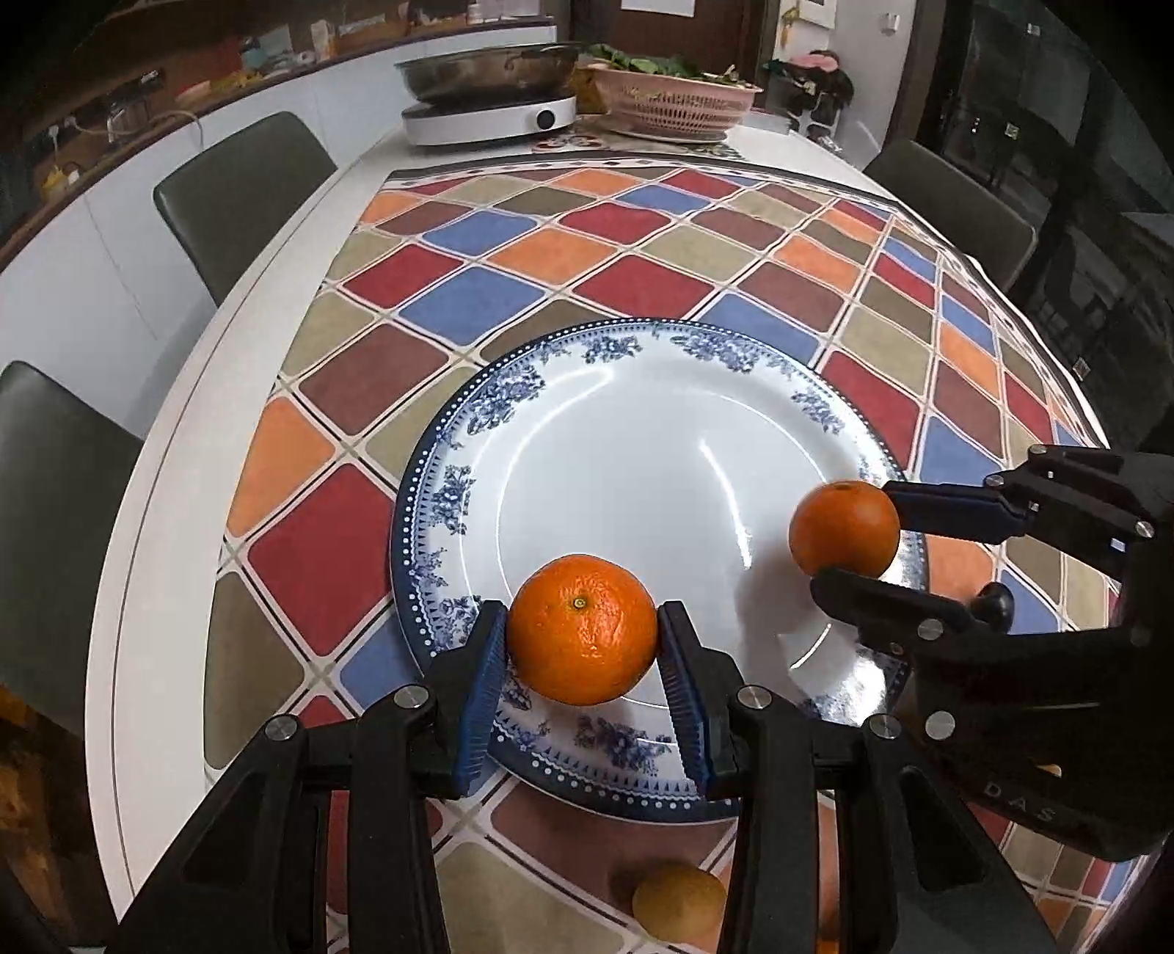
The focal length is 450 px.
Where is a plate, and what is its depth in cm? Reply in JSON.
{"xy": [662, 448], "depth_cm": 18.8}
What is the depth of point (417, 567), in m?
0.149
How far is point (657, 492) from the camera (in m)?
0.178
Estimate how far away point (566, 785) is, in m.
0.113
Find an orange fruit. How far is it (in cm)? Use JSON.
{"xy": [580, 624], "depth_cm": 9.8}
